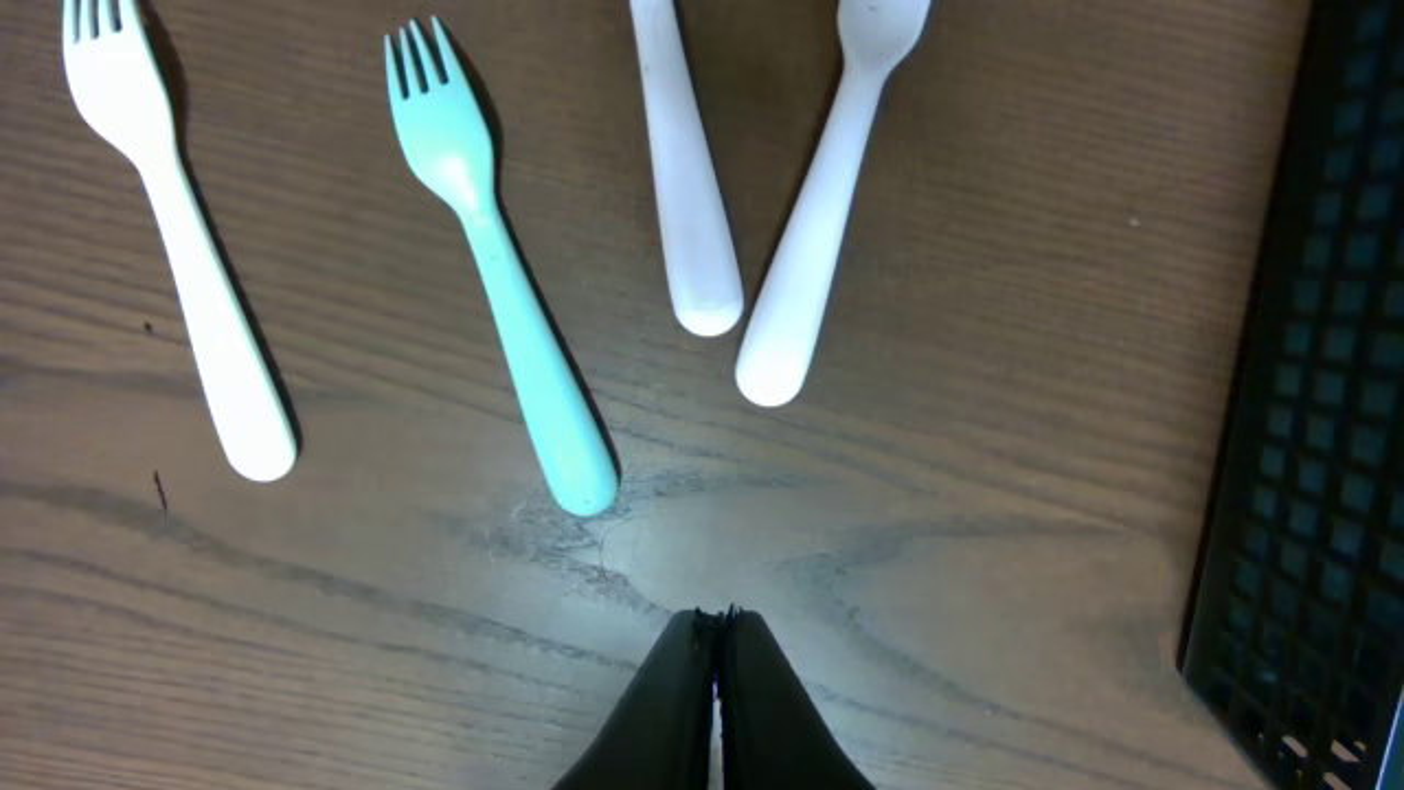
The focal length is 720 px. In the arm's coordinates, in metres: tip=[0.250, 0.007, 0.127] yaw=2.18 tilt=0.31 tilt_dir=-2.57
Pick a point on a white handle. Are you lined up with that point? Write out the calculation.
White handle: at (698, 253)
Going straight down, the gripper lands at: (700, 438)
Error right in the image ≈ -0.001 m
Error up in the image ≈ 0.059 m
Image right, in the arm's axes = (cos(yaw), sin(yaw)) = (cos(2.18), sin(2.18)) = (-0.572, 0.820)
Image up, in the arm's axes = (-sin(yaw), cos(yaw)) = (-0.820, -0.572)
Move = error right × image right + error up × image up = -0.001 × (-0.572, 0.820) + 0.059 × (-0.820, -0.572) = (-0.048, -0.035) m
Target = tip + move = (0.250, 0.007) + (-0.048, -0.035) = (0.202, -0.028) m
Distance to move = √((-0.048)² + (-0.035)²) = 0.059 m
Lined up (within 0.02 m)? 0.059 ≥ 0.02, so no
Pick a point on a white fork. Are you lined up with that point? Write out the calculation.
White fork: at (110, 64)
Going straight down, the gripper lands at: (700, 438)
Error right in the image ≈ -0.173 m
Error up in the image ≈ 0.112 m
Image right, in the arm's axes = (cos(yaw), sin(yaw)) = (cos(2.18), sin(2.18)) = (-0.572, 0.820)
Image up, in the arm's axes = (-sin(yaw), cos(yaw)) = (-0.820, -0.572)
Move = error right × image right + error up × image up = -0.173 × (-0.572, 0.820) + 0.112 × (-0.820, -0.572) = (0.007, -0.206) m
Target = tip + move = (0.250, 0.007) + (0.007, -0.206) = (0.257, -0.199) m
Distance to move = √(0.007² + (-0.206)²) = 0.206 m
Lined up (within 0.02 m)? 0.206 ≥ 0.02, so no
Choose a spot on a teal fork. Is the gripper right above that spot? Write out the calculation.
Teal fork: at (442, 128)
Going straight down, the gripper lands at: (700, 438)
Error right in the image ≈ -0.076 m
Error up in the image ≈ 0.095 m
Image right, in the arm's axes = (cos(yaw), sin(yaw)) = (cos(2.18), sin(2.18)) = (-0.572, 0.820)
Image up, in the arm's axes = (-sin(yaw), cos(yaw)) = (-0.820, -0.572)
Move = error right × image right + error up × image up = -0.076 × (-0.572, 0.820) + 0.095 × (-0.820, -0.572) = (-0.034, -0.117) m
Target = tip + move = (0.250, 0.007) + (-0.034, -0.117) = (0.216, -0.110) m
Distance to move = √((-0.034)² + (-0.117)²) = 0.122 m
Lined up (within 0.02 m)? 0.122 ≥ 0.02, so no
